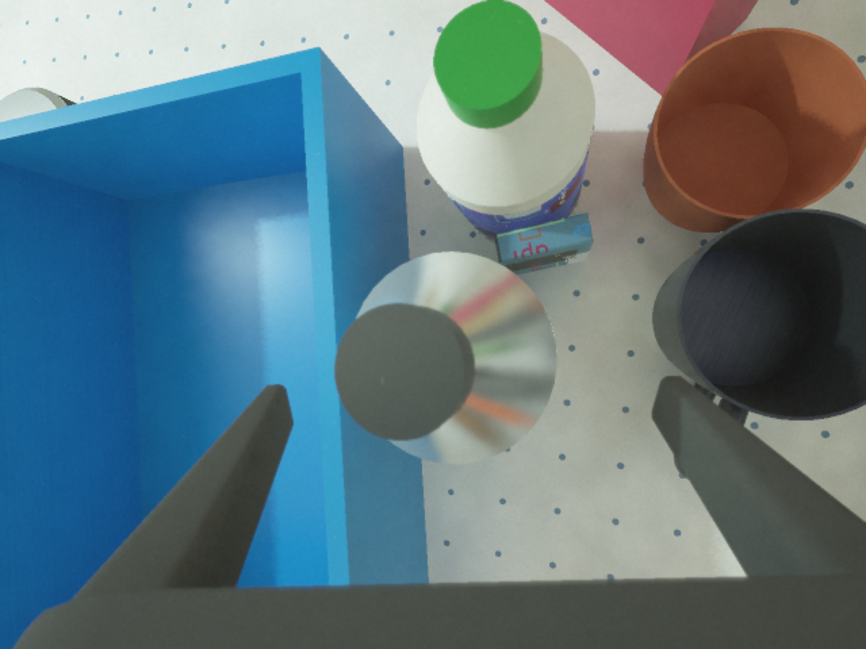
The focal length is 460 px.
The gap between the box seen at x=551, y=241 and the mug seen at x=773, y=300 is 1.4 inches.
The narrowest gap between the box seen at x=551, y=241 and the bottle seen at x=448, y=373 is 0.2 inches.
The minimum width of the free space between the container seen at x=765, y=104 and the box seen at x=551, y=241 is 1.3 inches.
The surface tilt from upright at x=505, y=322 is 33°.
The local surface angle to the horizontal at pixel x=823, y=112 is 85°.
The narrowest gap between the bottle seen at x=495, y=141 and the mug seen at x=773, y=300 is 2.1 inches.
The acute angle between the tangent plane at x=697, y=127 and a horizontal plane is 0°.
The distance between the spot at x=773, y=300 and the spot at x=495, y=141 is 6.3 inches.
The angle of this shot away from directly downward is 15°.
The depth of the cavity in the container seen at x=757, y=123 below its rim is 1.9 inches.
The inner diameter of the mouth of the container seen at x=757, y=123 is 2.8 inches.
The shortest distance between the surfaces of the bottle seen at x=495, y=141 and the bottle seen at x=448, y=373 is 0.8 inches.
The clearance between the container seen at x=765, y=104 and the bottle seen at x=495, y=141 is 1.0 inches.
